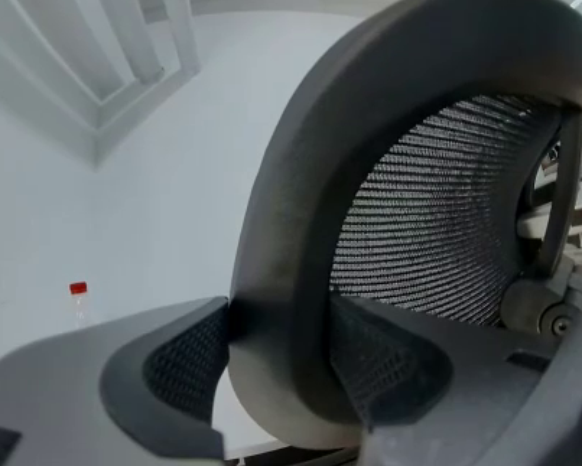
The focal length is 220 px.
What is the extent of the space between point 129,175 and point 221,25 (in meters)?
1.04

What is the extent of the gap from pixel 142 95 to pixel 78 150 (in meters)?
0.40

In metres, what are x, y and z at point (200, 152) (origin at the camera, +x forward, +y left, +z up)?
(0.796, 0.371, 0.323)

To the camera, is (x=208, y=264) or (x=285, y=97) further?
(x=285, y=97)

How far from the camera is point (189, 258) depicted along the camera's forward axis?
2.464 ft

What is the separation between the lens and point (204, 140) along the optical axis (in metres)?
0.80

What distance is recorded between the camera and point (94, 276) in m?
0.66

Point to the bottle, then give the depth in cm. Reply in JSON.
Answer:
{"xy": [80, 295], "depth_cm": 29.6}

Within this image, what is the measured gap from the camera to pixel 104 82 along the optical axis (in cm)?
67.0

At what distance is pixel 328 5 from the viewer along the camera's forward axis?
1222 millimetres

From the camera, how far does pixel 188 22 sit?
0.55m

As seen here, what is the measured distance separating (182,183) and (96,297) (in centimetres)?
56.0

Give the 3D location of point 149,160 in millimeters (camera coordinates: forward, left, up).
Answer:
(756, 585, 282)

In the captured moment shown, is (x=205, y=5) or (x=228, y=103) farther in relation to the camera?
(x=205, y=5)

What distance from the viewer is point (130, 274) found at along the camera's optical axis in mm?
703

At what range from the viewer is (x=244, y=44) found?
0.88m

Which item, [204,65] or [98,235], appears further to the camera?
[204,65]

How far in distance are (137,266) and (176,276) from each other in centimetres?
15.9
